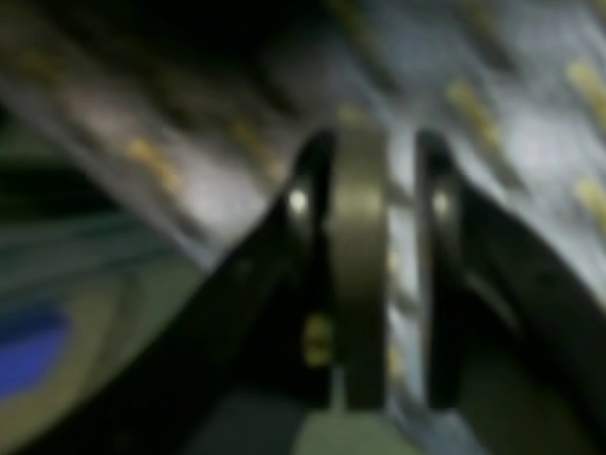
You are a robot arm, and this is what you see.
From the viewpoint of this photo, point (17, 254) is 33.6 centimeters away.
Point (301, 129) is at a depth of 16.3 centimeters.
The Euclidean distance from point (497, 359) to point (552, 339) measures 1.4 centimeters.
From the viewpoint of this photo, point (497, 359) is 8.0 centimeters away.
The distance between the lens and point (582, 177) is 14.2 centimeters.
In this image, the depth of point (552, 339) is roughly 6.7 centimeters.
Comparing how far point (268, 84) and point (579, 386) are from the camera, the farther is point (268, 84).
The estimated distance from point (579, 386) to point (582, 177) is 9.2 centimeters.
